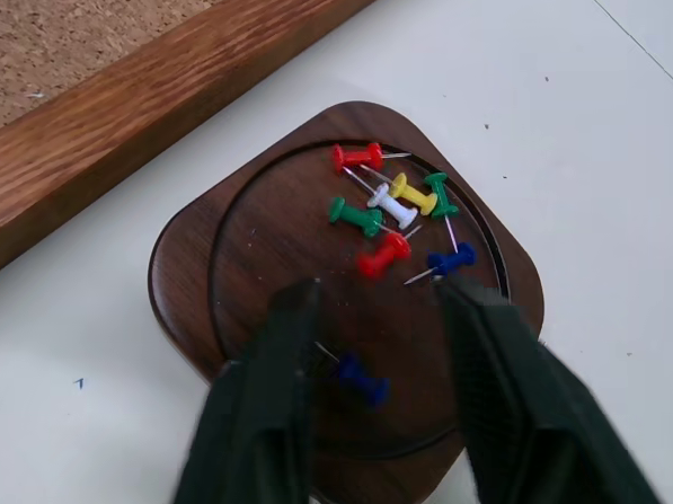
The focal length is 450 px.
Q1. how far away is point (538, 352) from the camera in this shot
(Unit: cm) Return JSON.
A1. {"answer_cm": 6.6}

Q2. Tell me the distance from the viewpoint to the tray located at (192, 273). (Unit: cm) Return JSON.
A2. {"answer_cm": 10.5}

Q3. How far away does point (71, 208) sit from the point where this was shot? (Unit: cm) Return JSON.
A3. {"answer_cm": 10.3}

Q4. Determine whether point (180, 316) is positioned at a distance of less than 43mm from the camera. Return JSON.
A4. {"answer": false}

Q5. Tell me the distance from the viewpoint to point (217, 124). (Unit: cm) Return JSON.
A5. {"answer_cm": 12.5}

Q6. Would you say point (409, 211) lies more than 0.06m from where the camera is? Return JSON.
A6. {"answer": true}

